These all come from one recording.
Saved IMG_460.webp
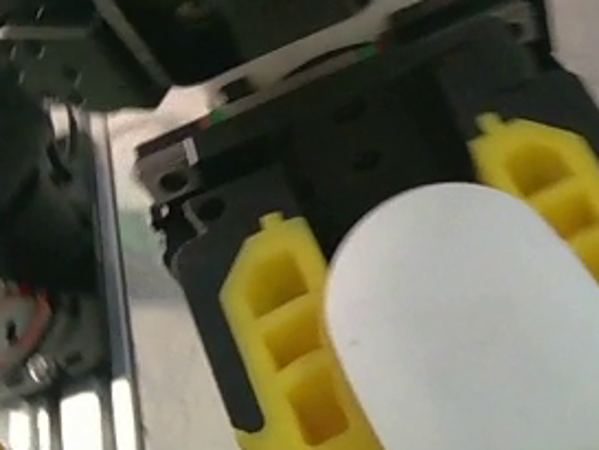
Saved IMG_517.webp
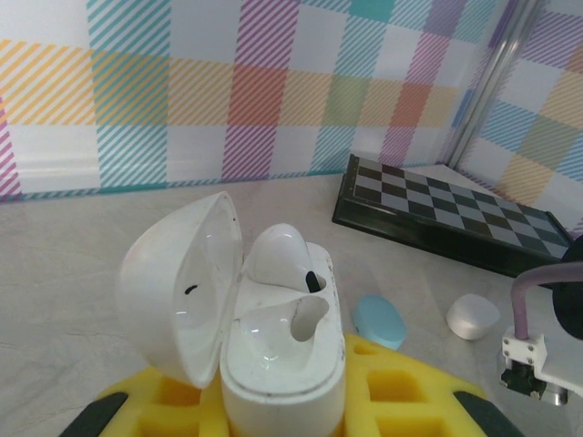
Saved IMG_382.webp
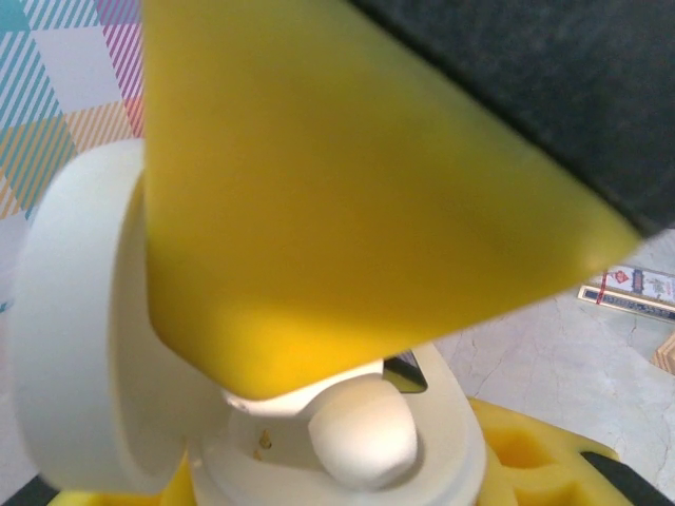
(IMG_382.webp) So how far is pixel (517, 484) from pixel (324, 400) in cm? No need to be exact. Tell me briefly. 3 centimetres
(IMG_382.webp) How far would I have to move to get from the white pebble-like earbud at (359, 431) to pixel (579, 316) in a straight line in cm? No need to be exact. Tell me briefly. Roughly 41 centimetres.
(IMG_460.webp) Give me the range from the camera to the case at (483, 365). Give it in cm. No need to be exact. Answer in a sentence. The case at (483, 365) sits about 13 centimetres away.
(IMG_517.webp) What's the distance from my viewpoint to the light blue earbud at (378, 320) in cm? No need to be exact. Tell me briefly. 33 centimetres or so.
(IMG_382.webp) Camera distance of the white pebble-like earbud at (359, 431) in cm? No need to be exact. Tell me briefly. Close to 5 centimetres.
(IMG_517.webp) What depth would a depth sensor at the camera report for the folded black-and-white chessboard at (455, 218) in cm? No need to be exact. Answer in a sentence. The depth is 51 centimetres.
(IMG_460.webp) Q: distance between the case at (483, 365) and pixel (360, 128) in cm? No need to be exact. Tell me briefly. Somewhere around 7 centimetres.
